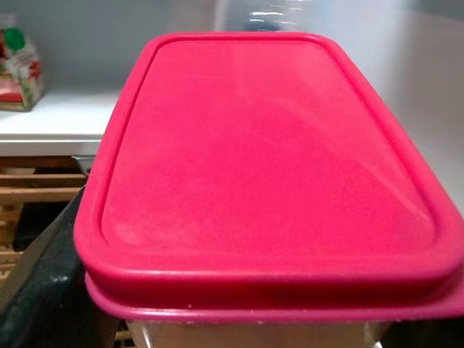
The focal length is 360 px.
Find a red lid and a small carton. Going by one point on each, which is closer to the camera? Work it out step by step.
Red lid: pixel (272, 168), depth ≈ 6.3 cm
Small carton: pixel (7, 72), depth ≈ 46.0 cm
Depths: 6.3 < 46.0
Closer: red lid
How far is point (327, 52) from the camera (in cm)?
9.1
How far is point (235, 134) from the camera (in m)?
0.07
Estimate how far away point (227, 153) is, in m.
0.07
